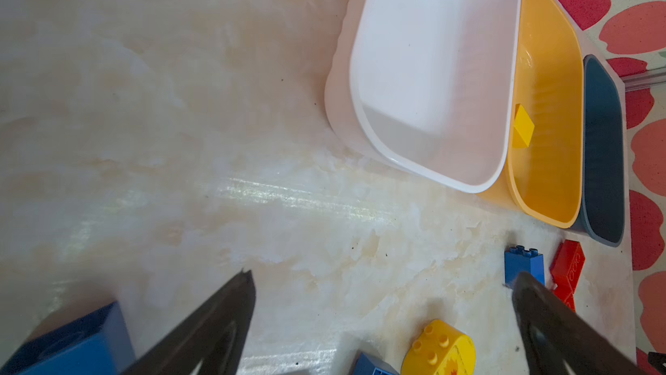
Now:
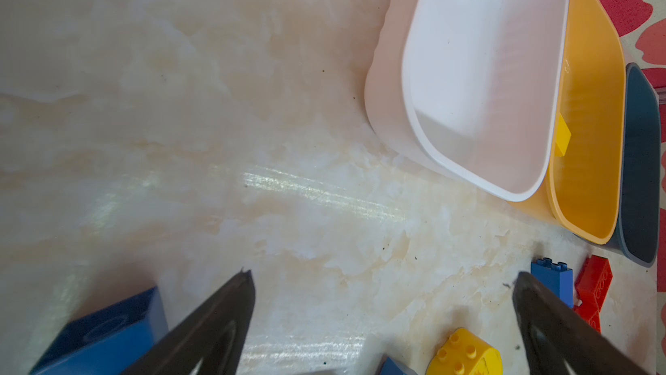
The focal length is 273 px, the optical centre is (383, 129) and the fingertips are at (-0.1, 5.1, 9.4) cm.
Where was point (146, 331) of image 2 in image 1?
[104, 346]
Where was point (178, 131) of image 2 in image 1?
[133, 148]
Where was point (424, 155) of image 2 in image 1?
[382, 156]
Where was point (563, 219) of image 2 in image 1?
[525, 207]
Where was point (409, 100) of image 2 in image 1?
[359, 104]
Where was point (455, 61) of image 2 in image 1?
[417, 63]
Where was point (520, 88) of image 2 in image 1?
[480, 85]
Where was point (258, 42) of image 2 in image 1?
[213, 55]
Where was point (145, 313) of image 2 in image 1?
[102, 329]
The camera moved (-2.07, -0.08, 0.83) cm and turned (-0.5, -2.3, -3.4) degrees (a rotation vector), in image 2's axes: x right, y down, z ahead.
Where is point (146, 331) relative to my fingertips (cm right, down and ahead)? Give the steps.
In image 1: (104, 346)
Lens distortion: small
With the camera's turn undone = (104, 346) rotated by (0.5, 2.3, 3.4) degrees = (116, 318)
Disparity in x = 116 - 146 = -30 px
Pixels from centre = 116 - 383 = -267 px
Depth = (focal length * move right - pixels from centre * move ahead) / disparity = (273 * (-2.07) - (-267) * 0.83) / (-30) = (-565.11 - (-221.61)) / (-30) = -343.5 / (-30) = 11.4 cm
Right of the camera: about -9.9 cm
Down from the camera: about 7.9 cm
Offset = (right, down, depth) - fingertips = (-9.9, 7.9, 11.4) - (-0.1, 5.1, 9.4) = (-9.8, 2.8, 2.0) cm
Would closing now pinch that exact spot? no
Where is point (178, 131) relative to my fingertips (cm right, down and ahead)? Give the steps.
In image 1: (133, 148)
Lens distortion: small
With the camera's turn undone = (133, 148) rotated by (0.5, 2.3, 3.4) degrees = (152, 131)
Disparity in x = 152 - 178 = -26 px
Pixels from centre = 152 - 383 = -231 px
Depth = (focal length * move right - pixels from centre * move ahead) / disparity = (273 * (-2.07) - (-231) * 0.83) / (-26) = (-565.11 - (-191.73)) / (-26) = -373.38 / (-26) = 14.4 cm
Right of the camera = (x - centre x) * depth / focal length = (178 - 383) * 14.4 / 273 = -10.8 cm
Down from the camera = (y - centre y) * depth / focal length = (131 - 129) * 14.4 / 273 = 0.1 cm
Offset = (right, down, depth) - fingertips = (-10.8, 0.1, 14.4) - (-0.1, 5.1, 9.4) = (-10.7, -5.0, 5.0) cm
Would closing now pinch that exact spot? no
